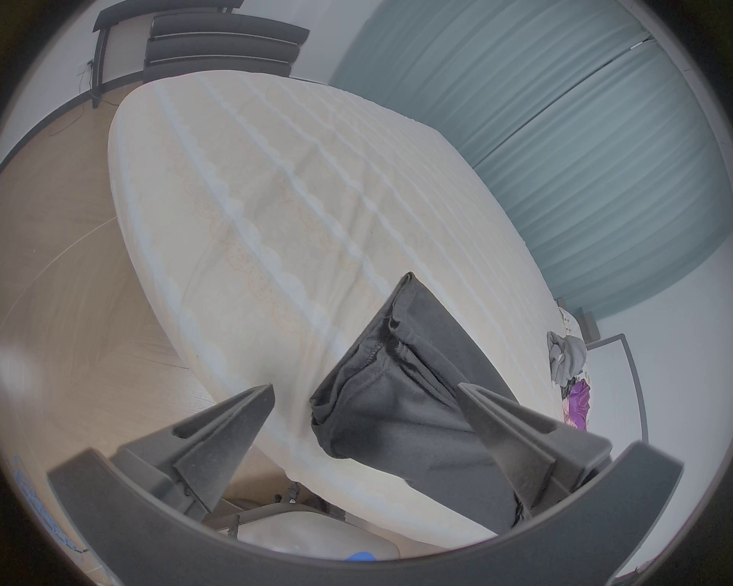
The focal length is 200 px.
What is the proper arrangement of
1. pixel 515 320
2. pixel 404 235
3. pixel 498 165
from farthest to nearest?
1. pixel 498 165
2. pixel 515 320
3. pixel 404 235

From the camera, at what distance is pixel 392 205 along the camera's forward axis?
0.27 m

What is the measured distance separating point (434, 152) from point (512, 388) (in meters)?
0.75

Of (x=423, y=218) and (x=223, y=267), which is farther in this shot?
(x=423, y=218)

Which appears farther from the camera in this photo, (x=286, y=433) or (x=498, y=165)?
(x=498, y=165)

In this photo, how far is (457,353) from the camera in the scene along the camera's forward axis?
0.20 m

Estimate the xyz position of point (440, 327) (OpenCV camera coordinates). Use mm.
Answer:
(77, 36, 195)

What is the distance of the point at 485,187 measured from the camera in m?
0.96

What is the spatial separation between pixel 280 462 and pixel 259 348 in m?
0.08

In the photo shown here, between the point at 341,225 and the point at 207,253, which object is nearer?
the point at 207,253

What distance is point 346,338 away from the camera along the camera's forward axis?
155 millimetres

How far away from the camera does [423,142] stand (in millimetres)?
580

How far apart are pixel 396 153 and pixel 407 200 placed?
16.4cm

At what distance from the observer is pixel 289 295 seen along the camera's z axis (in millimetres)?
144

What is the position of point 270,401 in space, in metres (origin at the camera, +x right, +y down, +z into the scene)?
(-0.050, 0.057, 0.091)

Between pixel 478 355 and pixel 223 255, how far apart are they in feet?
0.92

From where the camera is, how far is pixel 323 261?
172mm

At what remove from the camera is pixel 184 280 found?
0.11m

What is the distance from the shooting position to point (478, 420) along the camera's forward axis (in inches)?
2.71

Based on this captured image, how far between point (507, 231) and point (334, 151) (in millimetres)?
848

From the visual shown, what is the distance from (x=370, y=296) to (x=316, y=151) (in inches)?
8.22

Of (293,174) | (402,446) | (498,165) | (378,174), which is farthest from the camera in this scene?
(498,165)

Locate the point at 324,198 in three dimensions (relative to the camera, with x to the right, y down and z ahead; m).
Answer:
(-0.045, -0.103, 0.201)
